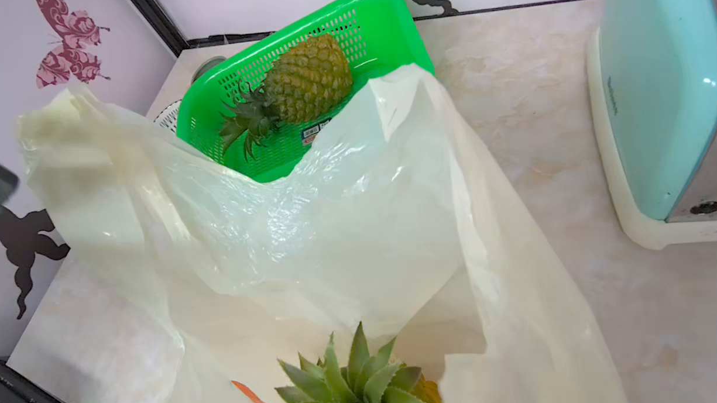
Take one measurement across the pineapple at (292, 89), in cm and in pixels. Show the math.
Real size: about 22.3 cm
Edge pixels: (220, 134), (345, 57)
Apparent size = sqrt((345 - 220)^2 + (134 - 57)^2) = 147 px
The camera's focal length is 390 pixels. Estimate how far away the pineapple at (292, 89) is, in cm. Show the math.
Depth = focal length * real size / apparent size = 390 * 22.3 / 147 = 59.2 cm
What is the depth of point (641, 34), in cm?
33.5
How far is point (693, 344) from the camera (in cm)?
34.4
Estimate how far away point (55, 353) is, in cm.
65.4
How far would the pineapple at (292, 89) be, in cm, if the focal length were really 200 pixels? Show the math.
Depth = focal length * real size / apparent size = 200 * 22.3 / 147 = 30.3 cm
